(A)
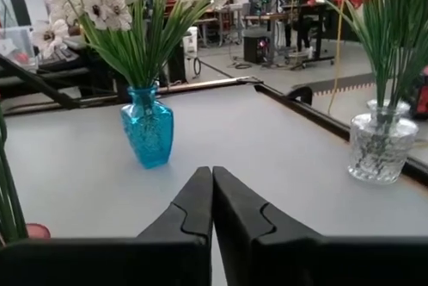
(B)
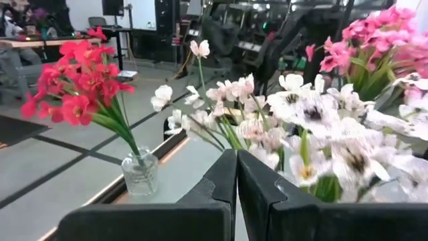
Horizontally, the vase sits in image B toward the left.
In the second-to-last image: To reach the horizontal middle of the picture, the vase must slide left.
